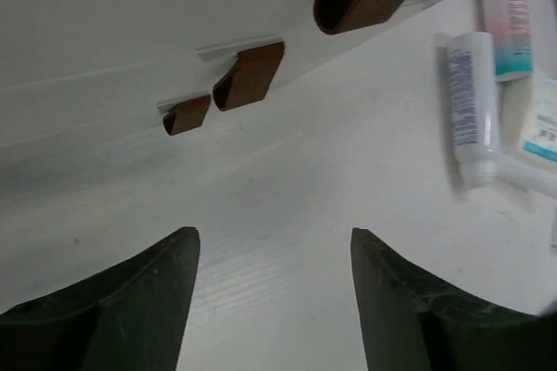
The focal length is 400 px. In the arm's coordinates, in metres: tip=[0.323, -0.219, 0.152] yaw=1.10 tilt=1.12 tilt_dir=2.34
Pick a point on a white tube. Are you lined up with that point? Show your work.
White tube: at (472, 107)
Going straight down, the gripper lands at: (168, 240)
Offset right in the image ≈ 0.281 m
Offset up in the image ≈ 0.134 m
Image right, in the arm's axes = (cos(yaw), sin(yaw)) = (cos(1.10), sin(1.10)) = (0.454, 0.891)
Image up, in the arm's axes = (-sin(yaw), cos(yaw)) = (-0.891, 0.454)
Move = offset right × image right + offset up × image up = 0.281 × (0.454, 0.891) + 0.134 × (-0.891, 0.454) = (0.008, 0.311) m
Goal = tip + move = (0.323, -0.219) + (0.008, 0.311) = (0.331, 0.092) m
Distance to move = √(0.008² + 0.311²) = 0.311 m
Lined up (within 0.02 m)? 0.311 ≥ 0.02, so no
